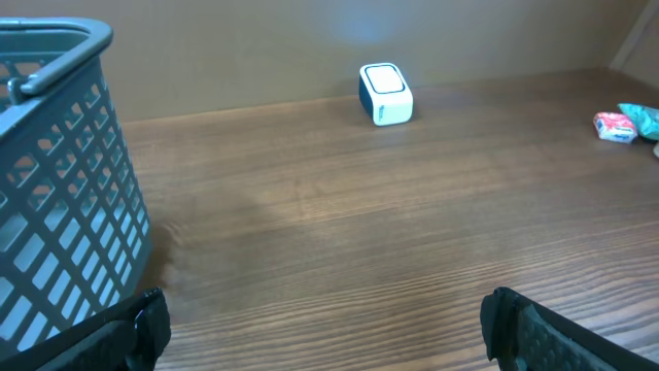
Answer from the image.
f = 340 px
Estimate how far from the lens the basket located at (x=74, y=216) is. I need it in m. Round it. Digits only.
0.28
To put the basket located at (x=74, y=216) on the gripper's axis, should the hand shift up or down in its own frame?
down
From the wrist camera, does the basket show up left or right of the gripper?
left
